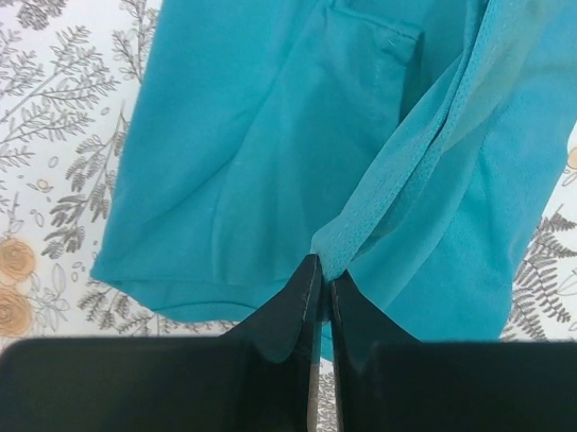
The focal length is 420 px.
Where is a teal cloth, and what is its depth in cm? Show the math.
Pixel: (370, 113)
Opposite edges: (133, 115), (566, 150)
Size in pixels = sqrt((566 - 133)^2 + (150 - 115)^2) = 434 px
Actual size ≈ 24.9 cm
Distance from the camera = focal length * actual size / size in pixels = 420 * 24.9 / 434 = 24.1 cm
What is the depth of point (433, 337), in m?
0.25
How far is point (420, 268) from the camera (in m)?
0.24
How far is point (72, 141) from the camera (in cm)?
24.8
